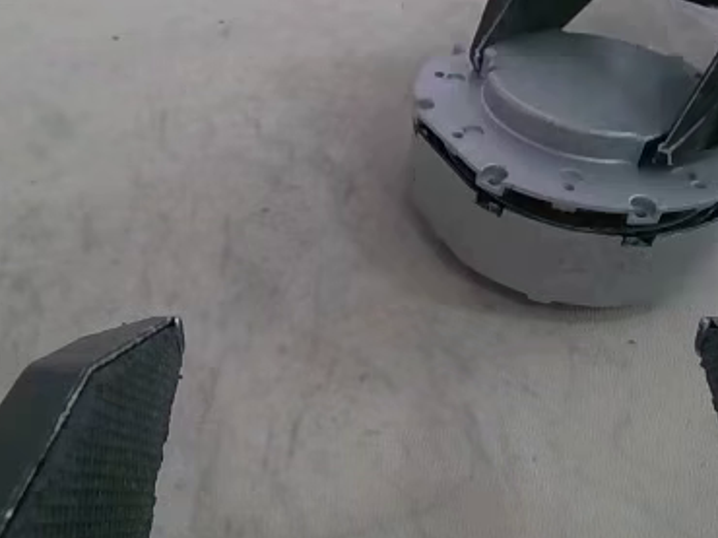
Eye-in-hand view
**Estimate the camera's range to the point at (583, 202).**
~15.6 centimetres

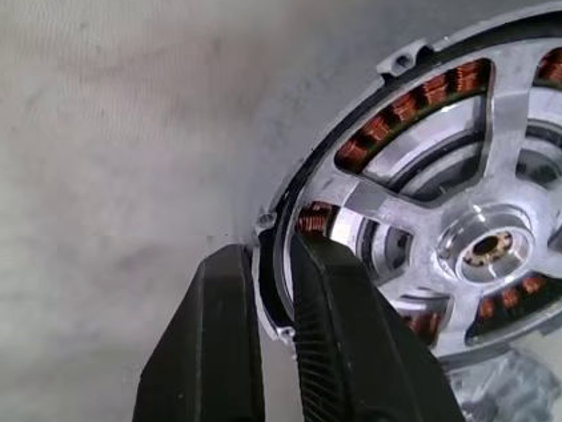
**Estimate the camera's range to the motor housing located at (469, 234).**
~10.7 centimetres

